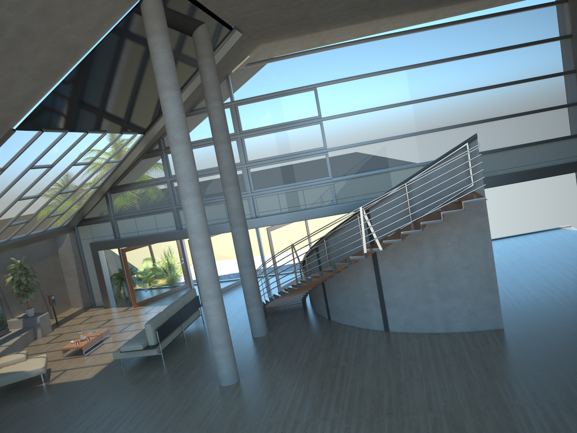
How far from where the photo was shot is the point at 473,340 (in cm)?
901

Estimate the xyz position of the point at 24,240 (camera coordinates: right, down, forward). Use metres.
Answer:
(-7.70, 0.70, 14.58)

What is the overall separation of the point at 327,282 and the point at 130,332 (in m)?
5.85

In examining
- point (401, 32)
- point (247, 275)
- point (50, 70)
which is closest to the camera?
point (50, 70)

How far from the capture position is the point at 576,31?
1347cm

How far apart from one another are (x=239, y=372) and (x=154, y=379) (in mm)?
1806

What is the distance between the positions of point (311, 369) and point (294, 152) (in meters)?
7.21

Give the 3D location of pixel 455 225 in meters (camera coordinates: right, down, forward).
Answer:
(3.07, 0.16, 9.19)

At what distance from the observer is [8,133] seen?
9.07m

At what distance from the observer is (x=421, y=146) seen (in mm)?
14336

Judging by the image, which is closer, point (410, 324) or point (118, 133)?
point (410, 324)

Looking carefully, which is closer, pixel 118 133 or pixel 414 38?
pixel 118 133

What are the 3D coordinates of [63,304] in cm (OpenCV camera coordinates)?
(-790, 307, 1753)

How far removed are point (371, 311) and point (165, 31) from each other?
6.63m

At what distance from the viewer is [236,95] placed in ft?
48.1

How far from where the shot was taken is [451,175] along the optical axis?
357 inches

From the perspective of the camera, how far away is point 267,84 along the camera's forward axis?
1447cm

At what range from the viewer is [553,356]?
7904 millimetres

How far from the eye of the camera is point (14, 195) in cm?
1157

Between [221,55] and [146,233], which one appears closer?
[221,55]

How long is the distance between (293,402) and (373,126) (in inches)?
345

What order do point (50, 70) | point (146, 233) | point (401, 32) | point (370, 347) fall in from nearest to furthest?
point (50, 70)
point (370, 347)
point (401, 32)
point (146, 233)

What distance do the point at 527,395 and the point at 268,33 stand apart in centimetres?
1028
